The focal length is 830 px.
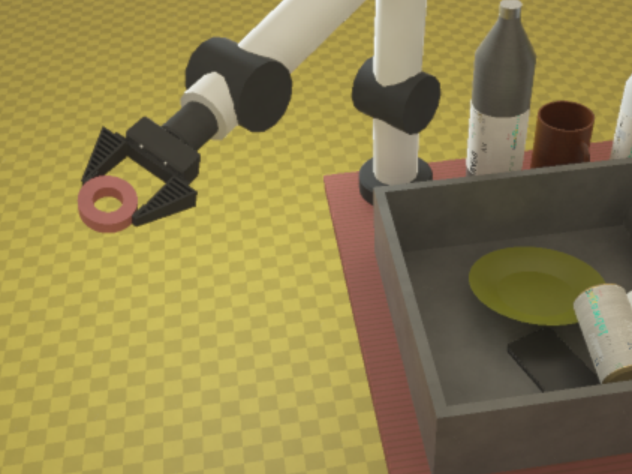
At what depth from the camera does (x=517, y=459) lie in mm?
930

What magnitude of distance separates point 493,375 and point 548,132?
1.399 ft

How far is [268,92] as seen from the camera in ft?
3.314

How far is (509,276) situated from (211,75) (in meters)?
0.497

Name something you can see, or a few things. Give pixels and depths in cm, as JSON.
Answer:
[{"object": "can", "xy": [613, 335], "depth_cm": 96.7}, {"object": "plate", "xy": [532, 284], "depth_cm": 115.0}]

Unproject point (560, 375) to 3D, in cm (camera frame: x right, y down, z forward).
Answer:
(30.7, 17.4, 102.8)

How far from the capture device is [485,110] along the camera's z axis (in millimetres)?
1215

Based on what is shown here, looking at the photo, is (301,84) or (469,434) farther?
(301,84)

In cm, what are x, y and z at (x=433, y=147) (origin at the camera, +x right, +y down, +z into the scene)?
(35.8, -27.1, 252.8)

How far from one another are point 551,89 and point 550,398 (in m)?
2.054

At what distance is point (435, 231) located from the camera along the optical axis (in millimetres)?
1212

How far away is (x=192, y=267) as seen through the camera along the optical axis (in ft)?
7.167

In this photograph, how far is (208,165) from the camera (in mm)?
2523

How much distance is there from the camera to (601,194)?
120.2 cm

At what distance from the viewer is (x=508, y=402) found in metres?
0.869

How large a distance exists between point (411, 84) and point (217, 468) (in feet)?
3.085
